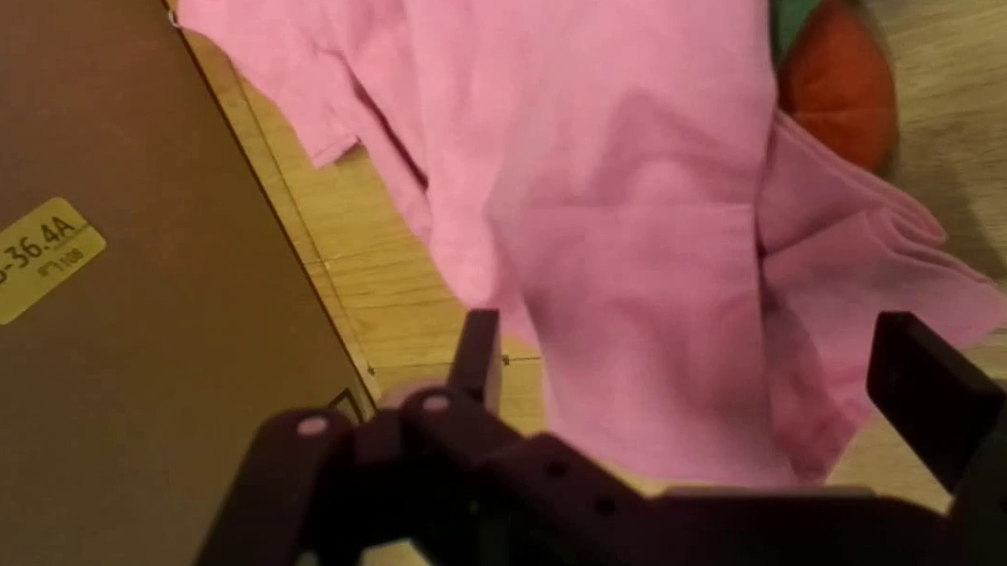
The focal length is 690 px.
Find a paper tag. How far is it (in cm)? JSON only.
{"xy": [40, 250], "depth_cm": 25.6}
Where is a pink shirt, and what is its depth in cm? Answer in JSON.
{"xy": [514, 38], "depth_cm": 20.0}
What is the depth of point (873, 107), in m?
0.168
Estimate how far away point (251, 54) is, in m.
0.305
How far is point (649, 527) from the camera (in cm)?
7.9
